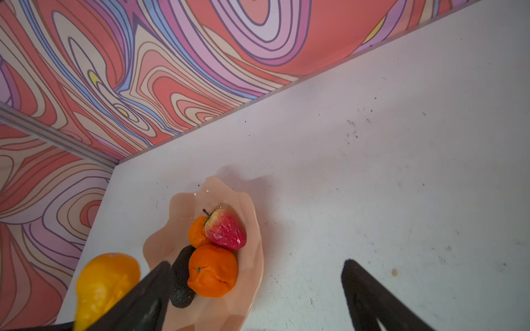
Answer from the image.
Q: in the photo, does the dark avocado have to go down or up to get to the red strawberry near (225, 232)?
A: up
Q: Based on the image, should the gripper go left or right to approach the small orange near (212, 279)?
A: left
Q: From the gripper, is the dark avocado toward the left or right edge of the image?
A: left
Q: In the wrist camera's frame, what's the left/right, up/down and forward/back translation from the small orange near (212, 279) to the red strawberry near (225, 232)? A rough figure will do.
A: 12 millimeters right, 51 millimeters up and 37 millimeters forward
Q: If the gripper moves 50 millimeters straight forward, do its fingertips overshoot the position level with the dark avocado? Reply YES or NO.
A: NO
